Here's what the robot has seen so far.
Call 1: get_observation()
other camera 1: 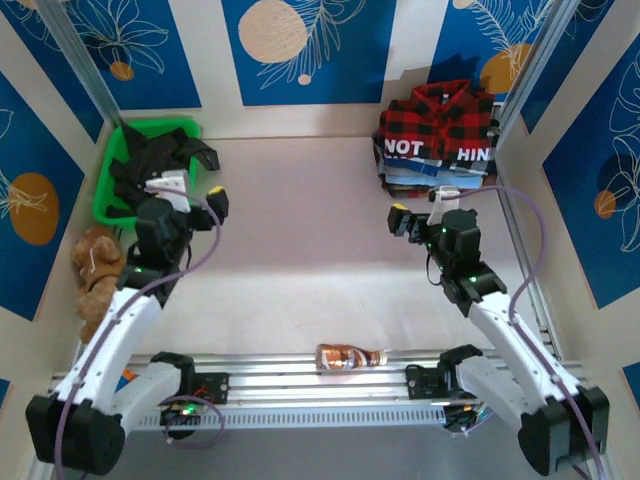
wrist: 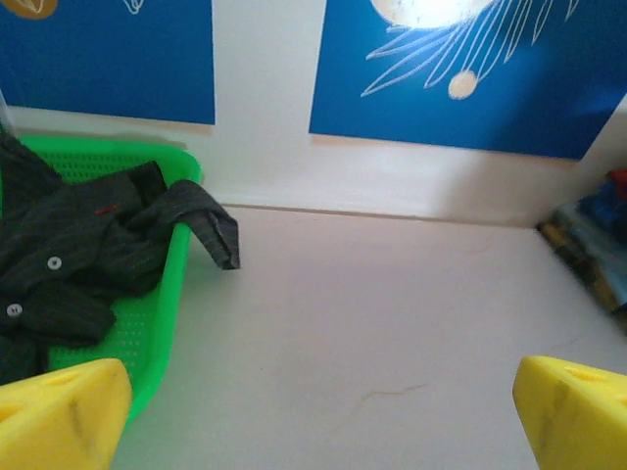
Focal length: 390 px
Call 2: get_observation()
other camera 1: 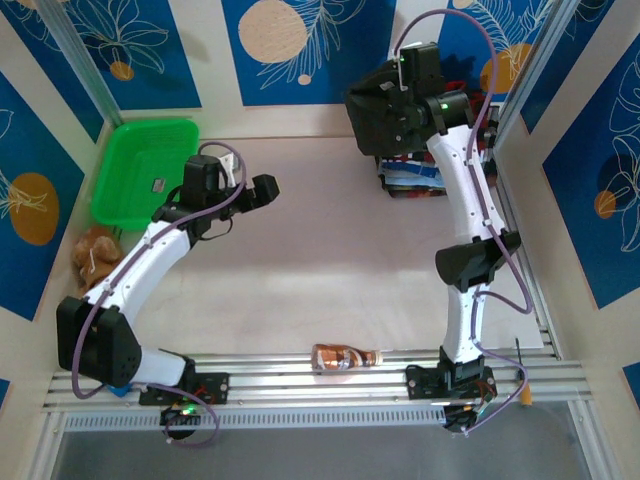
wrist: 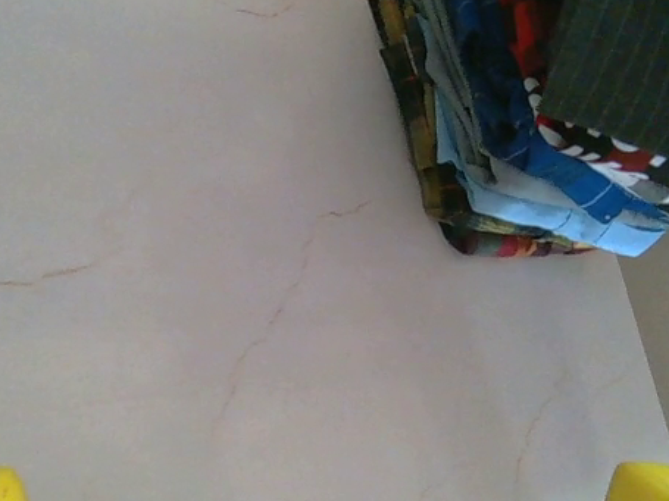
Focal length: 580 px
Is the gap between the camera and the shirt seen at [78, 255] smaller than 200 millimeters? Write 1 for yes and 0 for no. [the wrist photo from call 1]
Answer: 0
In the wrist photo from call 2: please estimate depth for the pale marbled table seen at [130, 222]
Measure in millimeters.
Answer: About 329 millimeters
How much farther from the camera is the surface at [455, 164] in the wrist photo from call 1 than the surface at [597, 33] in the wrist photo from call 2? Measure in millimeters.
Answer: 257 millimeters
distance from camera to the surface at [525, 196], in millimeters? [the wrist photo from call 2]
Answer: About 480 millimeters
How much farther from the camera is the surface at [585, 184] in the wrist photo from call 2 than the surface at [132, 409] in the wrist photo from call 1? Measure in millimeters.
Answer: 206 millimeters
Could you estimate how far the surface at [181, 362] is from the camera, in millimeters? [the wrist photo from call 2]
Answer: About 320 millimeters
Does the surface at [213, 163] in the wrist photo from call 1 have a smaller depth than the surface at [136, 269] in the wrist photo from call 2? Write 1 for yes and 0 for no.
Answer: 0
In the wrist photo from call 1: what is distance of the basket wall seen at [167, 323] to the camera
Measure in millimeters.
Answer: About 298 millimeters
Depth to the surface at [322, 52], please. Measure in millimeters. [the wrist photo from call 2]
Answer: About 492 millimeters
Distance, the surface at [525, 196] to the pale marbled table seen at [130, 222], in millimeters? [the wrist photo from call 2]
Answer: About 313 millimeters
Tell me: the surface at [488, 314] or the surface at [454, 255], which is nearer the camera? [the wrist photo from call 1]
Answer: The surface at [488, 314]
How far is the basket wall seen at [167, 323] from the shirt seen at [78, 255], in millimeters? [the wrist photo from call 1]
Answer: About 189 millimeters
